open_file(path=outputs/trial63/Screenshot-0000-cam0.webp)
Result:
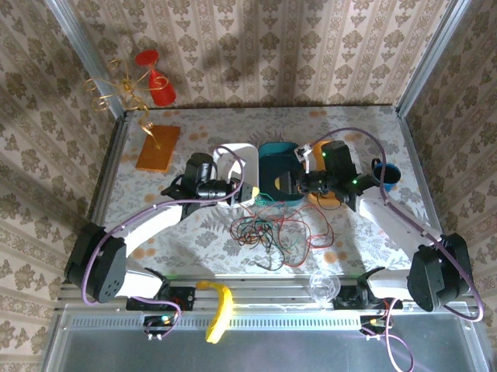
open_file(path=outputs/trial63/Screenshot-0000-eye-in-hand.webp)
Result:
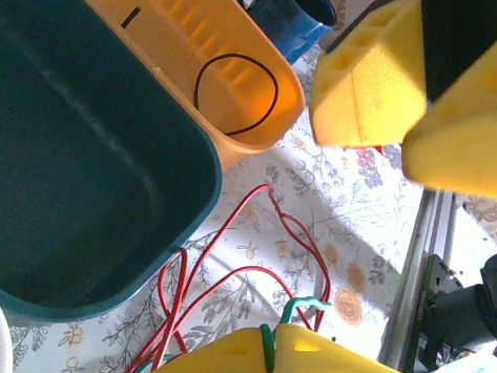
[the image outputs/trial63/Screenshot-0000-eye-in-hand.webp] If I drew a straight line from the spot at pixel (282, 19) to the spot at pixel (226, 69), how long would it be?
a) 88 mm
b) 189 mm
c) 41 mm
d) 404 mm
a) 88 mm
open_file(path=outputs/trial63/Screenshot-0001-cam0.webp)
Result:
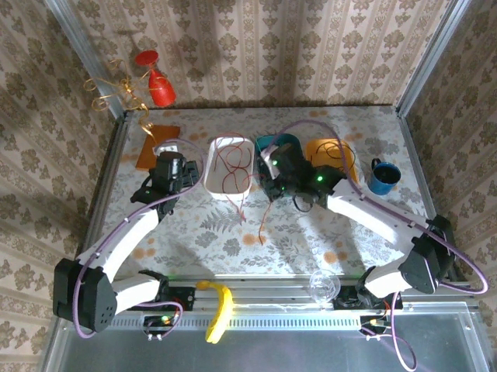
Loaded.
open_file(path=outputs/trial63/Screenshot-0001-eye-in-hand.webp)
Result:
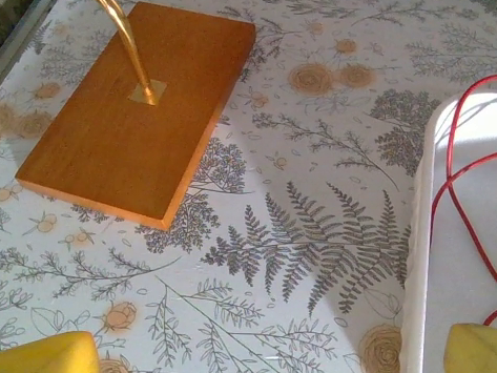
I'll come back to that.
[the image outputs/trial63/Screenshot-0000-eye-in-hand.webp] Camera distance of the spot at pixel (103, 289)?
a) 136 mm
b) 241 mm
b) 241 mm
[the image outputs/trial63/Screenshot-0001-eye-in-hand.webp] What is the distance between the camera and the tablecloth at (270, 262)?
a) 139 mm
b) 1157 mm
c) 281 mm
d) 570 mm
c) 281 mm
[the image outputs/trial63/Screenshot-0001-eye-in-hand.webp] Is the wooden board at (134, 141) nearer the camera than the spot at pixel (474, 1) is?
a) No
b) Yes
b) Yes
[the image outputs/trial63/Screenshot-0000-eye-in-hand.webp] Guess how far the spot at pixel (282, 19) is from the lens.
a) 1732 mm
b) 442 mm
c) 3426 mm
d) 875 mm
b) 442 mm
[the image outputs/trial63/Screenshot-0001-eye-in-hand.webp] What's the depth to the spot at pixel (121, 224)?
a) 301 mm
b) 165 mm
a) 301 mm
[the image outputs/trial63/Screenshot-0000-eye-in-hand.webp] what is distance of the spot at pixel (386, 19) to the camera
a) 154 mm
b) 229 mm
a) 154 mm
